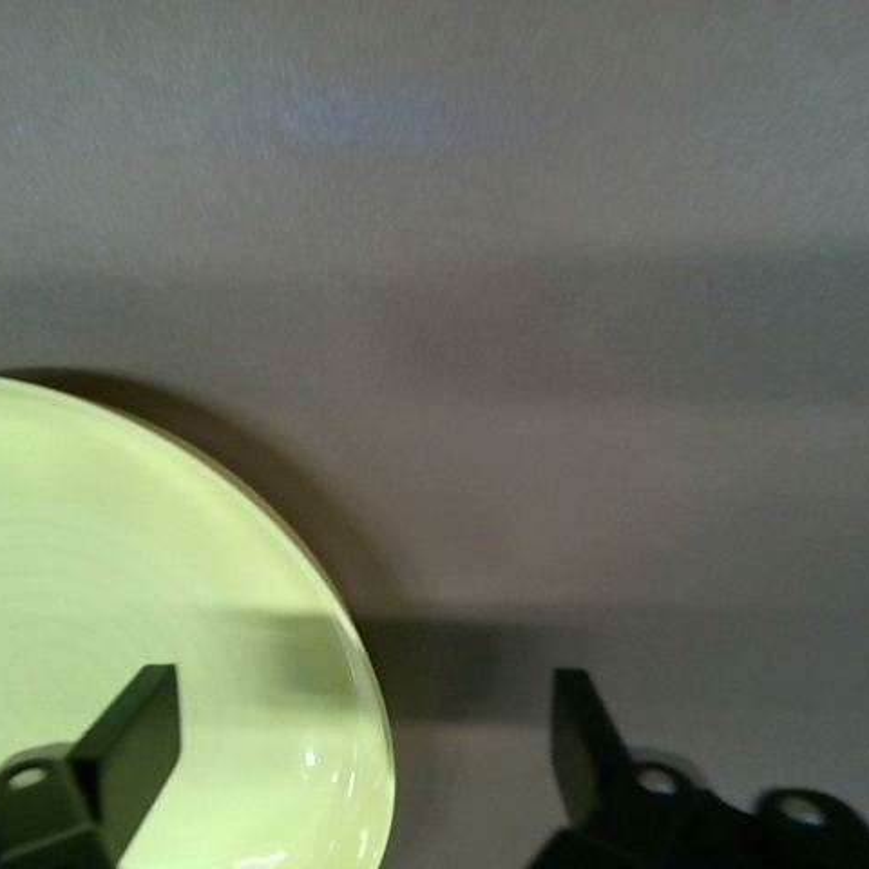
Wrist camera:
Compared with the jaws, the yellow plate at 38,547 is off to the left.
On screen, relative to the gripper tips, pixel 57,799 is lower.
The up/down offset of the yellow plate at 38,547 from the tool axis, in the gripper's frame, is 3.3 cm up.
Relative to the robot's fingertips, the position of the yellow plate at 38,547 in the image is higher.
